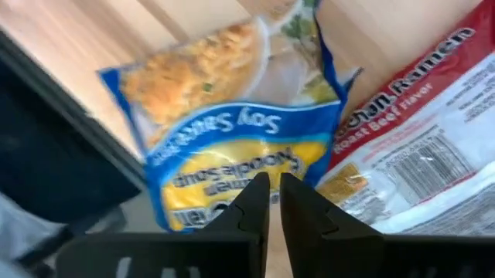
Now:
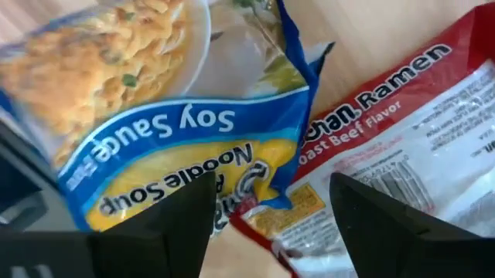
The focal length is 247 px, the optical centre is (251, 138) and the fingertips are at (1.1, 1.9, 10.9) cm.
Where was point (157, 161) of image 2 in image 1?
[219, 149]
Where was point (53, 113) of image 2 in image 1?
[154, 108]
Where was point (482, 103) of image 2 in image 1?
out of view
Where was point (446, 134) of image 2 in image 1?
[478, 106]
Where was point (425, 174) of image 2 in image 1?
[461, 143]
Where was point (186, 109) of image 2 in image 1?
[243, 110]
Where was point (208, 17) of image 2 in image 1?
[268, 44]
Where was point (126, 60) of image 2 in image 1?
[207, 73]
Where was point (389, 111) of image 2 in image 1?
[421, 93]
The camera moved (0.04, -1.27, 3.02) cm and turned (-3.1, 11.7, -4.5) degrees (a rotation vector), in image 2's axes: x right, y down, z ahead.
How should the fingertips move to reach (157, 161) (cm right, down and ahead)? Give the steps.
In image 1: (219, 149)
Lens distortion: small
Without the rotation = (219, 149) rotated by (3.1, -11.7, 4.5) degrees = (165, 131)
Disparity in y = 131 − 161 = -30 px
Pixels from centre = 131 − 138 = -7 px
Depth = (focal length × move down − pixels from centre × move ahead) / disparity = (247 × (-1.27) − (-7) × 3.02) / (-30) = (-313.69 − (-21.14)) / (-30) = -292.55 / (-30) = 9.8 cm
Right of the camera = (x − centre x) × depth / focal length = (157 − 251) × 9.8 / 247 = -3.7 cm
Down from the camera = (y − centre y) × depth / focal length = (161 − 138) × 9.8 / 247 = 0.9 cm
From the fingertips = (right, down, depth) − fingertips = (-3.7, 0.9, 9.8) − (1.1, 1.9, 10.9) = (-4.8, -1.0, -1.1) cm
Would closing now pinch that exact spot? maybe
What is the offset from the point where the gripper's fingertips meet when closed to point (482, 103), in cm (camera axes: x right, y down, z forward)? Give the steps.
In image 1: out of view, so can't triangulate
Estimated depth ≈ 9.9 cm
Right of the camera = (x − centre x) × depth / focal length = (482 − 251) × 9.9 / 247 = 9.3 cm
Down from the camera = (y − centre y) × depth / focal length = (103 − 138) × 9.9 / 247 = -1.4 cm
From the fingertips = (right, down, depth) − fingertips = (9.3, -1.4, 9.9) − (1.1, 1.9, 10.9) = (8.2, -3.3, -1.0) cm
Would closing now pinch that exact spot? no
